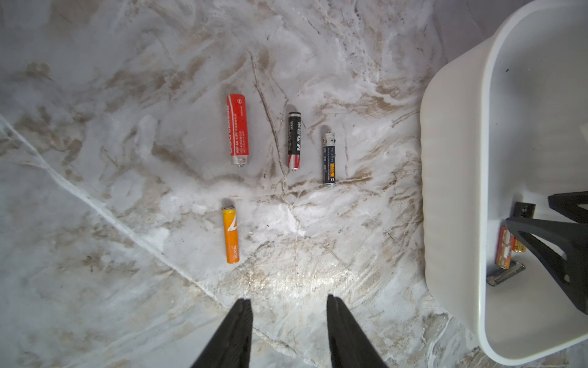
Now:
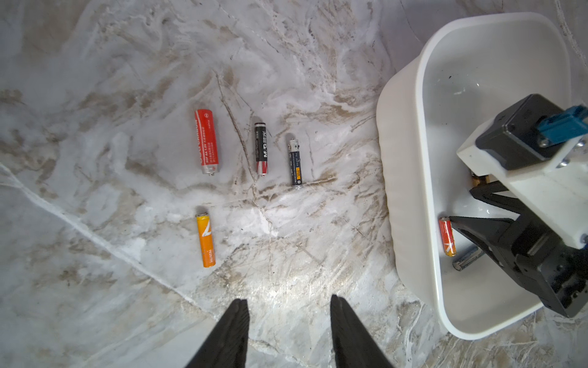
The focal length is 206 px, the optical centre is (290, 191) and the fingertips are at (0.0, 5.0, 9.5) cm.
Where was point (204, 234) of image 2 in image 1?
[230, 229]
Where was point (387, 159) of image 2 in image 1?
[428, 160]
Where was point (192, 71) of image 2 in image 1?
[225, 51]
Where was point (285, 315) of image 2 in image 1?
[306, 317]
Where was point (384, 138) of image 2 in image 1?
[426, 137]
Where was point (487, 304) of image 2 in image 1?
[531, 326]
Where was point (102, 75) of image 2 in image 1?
[131, 52]
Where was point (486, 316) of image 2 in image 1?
[529, 338]
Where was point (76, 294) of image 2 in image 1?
[99, 280]
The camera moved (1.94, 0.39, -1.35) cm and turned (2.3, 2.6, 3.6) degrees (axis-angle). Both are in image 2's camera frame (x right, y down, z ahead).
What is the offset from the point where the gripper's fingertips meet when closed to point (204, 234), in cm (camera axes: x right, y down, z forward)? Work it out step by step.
Match in image 1: (230, 229)
Lens distortion: small
With the camera's turn undone = (230, 229) rotated by (-2.3, -2.6, -3.6) degrees = (222, 242)
Disparity in x = 222 − 204 = 18 px
Pixels from centre = 222 − 290 = -68 px
Depth = (focal length × move right − pixels from centre × move ahead) ÷ disparity = (206 × 1.94 − (-68) × (-1.35)) ÷ 18 = (399.64 − 91.8) ÷ 18 = 307.84 ÷ 18 = 17.1 cm
Right of the camera ≈ -7.1 cm
Down from the camera ≈ 3.3 cm
From the fingertips = (right, down, depth) − fingertips = (-7.1, 3.3, 17.1) − (0.0, 5.0, 9.5) = (-7.1, -1.7, 7.6) cm
Between the fingers? no
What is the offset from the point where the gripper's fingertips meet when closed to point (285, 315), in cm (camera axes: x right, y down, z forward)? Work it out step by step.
Match in image 1: (306, 317)
Lens distortion: small
With the camera's turn undone = (306, 317) rotated by (-2.3, -2.6, -3.6) degrees = (305, 327)
Disparity in x = 305 − 285 = 20 px
Pixels from centre = 305 − 290 = 15 px
Depth = (focal length × move right − pixels from centre × move ahead) ÷ disparity = (206 × 1.94 − 15 × (-1.35)) ÷ 20 = (399.64 − (-20.25)) ÷ 20 = 419.89 ÷ 20 = 21.0 cm
Right of the camera ≈ -0.5 cm
Down from the camera ≈ 11.7 cm
From the fingertips = (right, down, depth) − fingertips = (-0.5, 11.7, 21.0) − (0.0, 5.0, 9.5) = (-0.5, 6.7, 11.5) cm
Between the fingers? no
